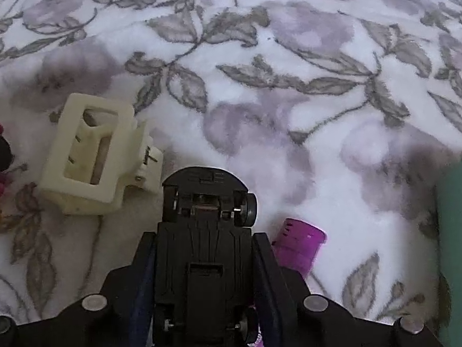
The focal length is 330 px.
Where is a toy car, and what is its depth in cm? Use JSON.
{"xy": [203, 275], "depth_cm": 10.3}
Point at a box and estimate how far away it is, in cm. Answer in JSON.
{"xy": [453, 233], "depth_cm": 11.5}
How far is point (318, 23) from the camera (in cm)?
19.7
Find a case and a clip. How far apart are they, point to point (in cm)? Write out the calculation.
Case: pixel (296, 241), depth ≈ 12.9 cm
Clip: pixel (91, 164), depth ≈ 13.8 cm
Gap in the image plane ≈ 9.3 cm
Depth gap = 13.8 - 12.9 = 0.9 cm
Straight-line distance = √(gap in the image plane² + depth gap²) = √(9.3² + 0.9²) = 9.3 cm
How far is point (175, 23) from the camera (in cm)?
19.5
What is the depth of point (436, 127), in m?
0.163
